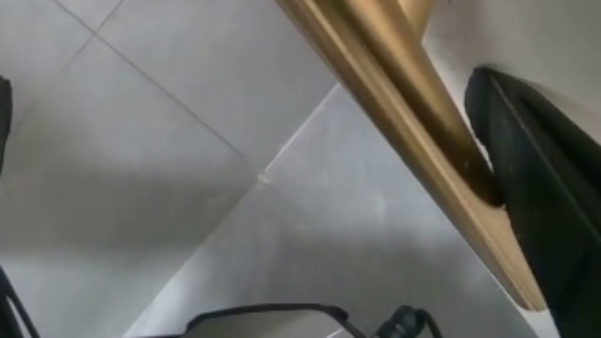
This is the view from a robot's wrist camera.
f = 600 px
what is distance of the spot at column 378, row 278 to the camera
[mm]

791 millimeters

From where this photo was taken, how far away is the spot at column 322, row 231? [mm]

851 millimeters

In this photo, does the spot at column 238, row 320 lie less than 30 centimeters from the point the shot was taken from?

no

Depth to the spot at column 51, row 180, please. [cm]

71.0 centimeters

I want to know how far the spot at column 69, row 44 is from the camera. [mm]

602 millimeters

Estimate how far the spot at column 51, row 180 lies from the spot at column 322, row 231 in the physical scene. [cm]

37.1 centimeters

